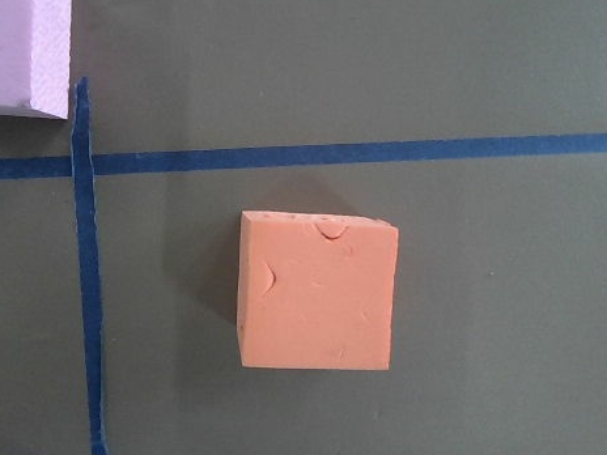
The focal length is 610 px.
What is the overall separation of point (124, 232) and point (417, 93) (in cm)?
16.0

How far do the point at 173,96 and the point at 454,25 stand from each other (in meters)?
0.14

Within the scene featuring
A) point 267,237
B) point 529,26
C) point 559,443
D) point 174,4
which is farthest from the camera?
point 559,443

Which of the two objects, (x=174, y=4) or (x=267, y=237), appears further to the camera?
(x=174, y=4)

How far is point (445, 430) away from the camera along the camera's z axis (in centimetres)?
32.6

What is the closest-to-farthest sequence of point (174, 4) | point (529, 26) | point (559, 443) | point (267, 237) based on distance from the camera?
point (267, 237) < point (174, 4) < point (529, 26) < point (559, 443)

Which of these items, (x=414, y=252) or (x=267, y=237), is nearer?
(x=267, y=237)

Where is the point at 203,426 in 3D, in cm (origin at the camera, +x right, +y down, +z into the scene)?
(-5.0, 10.0, 30.6)

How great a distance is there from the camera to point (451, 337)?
32.2 cm

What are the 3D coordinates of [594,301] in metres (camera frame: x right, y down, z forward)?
(0.155, 0.039, 0.332)

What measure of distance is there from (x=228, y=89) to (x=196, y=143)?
0.03 m

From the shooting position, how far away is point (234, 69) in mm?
291

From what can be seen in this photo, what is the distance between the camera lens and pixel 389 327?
9.95 inches

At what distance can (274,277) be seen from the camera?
0.24 m

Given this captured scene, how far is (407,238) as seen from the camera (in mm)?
313

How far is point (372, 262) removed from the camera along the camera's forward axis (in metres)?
0.25

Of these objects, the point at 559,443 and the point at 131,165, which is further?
the point at 559,443

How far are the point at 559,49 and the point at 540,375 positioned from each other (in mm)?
172

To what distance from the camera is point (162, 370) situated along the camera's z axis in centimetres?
30.0

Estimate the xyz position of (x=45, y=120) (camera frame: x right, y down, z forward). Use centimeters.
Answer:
(-12.1, -5.0, 27.9)

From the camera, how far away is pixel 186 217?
0.29 meters

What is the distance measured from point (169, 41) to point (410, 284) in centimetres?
17.0

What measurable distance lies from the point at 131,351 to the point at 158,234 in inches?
2.32
